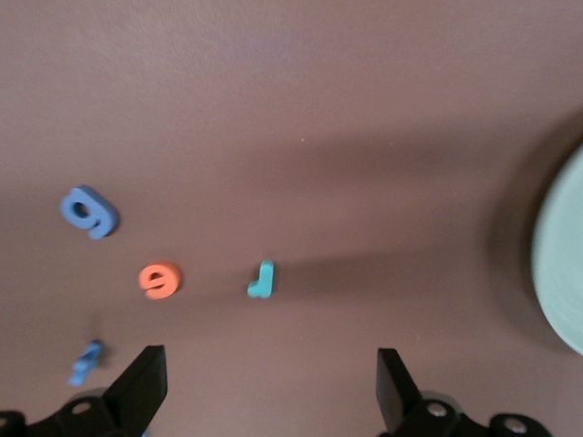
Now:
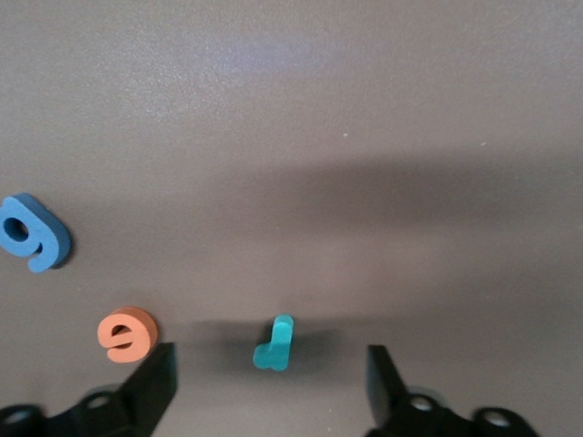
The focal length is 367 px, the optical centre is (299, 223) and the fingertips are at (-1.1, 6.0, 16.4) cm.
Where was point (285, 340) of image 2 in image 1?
[269, 278]
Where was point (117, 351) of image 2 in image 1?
[153, 291]
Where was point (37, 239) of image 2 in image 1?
[95, 216]
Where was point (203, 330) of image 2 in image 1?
[212, 272]
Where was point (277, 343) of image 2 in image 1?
[263, 280]
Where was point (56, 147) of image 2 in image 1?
[105, 150]
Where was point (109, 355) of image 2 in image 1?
[147, 294]
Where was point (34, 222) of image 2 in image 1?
[92, 205]
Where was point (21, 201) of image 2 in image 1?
[82, 190]
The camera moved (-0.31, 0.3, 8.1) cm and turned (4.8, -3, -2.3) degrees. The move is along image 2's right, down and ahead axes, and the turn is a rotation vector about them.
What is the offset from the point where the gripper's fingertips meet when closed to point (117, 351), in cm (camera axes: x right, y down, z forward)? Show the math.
Match in image 1: (153, 291)
Lens distortion: small
Corrected for the turn = (153, 291) rotated by (-4.8, 3, 2.3) degrees = (169, 316)
Shift in x = 169 - 117 = 52 px
Pixels from centre = 169 - 299 = -130 px
Depth = (focal length * move right - pixels from centre * move ahead) / shift = (367 * (-0.31) - (-130) * 8.1) / 52 = (-113.77 - (-1053)) / 52 = 939.23 / 52 = 18.1 cm
Right of the camera = (x - centre x) * depth / focal length = (117 - 299) * 18.1 / 367 = -9.0 cm
Down from the camera = (y - centre y) * depth / focal length = (351 - 223) * 18.1 / 367 = 6.3 cm
Offset = (right, down, depth) - fingertips = (-9.0, 6.3, 18.1) - (-1.1, 6.0, 16.4) = (-7.9, 0.3, 1.7) cm
If I closed now, would that point be between the fingertips? no
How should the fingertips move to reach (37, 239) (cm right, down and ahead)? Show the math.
Match in image 1: (95, 216)
Lens distortion: small
Corrected for the turn = (95, 216) rotated by (-4.8, 3, 2.3) degrees = (119, 239)
Shift in x = 119 - 37 = 82 px
Pixels from centre = 119 - 299 = -180 px
Depth = (focal length * move right - pixels from centre * move ahead) / shift = (367 * (-0.31) - (-180) * 8.1) / 82 = (-113.77 - (-1458)) / 82 = 1344.23 / 82 = 16.4 cm
Right of the camera = (x - centre x) * depth / focal length = (37 - 299) * 16.4 / 367 = -11.7 cm
Down from the camera = (y - centre y) * depth / focal length = (239 - 223) * 16.4 / 367 = 0.7 cm
Offset = (right, down, depth) - fingertips = (-11.7, 0.7, 16.4) - (-1.1, 6.0, 16.4) = (-10.6, -5.3, 0.0) cm
If I closed now, would that point be between the fingertips? no
